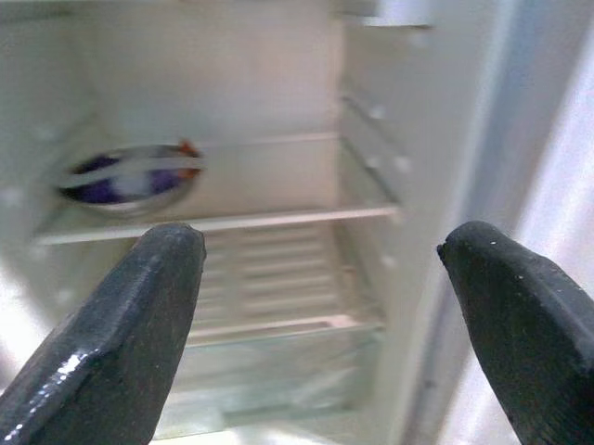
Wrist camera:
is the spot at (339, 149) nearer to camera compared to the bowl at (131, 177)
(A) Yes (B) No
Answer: B
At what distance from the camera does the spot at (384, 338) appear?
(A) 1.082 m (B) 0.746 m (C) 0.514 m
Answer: C
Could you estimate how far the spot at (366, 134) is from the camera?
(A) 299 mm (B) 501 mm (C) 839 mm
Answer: B
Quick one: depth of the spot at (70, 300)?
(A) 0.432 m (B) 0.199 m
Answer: A
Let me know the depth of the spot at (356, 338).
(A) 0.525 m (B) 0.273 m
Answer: A
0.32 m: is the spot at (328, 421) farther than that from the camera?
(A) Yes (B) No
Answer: A
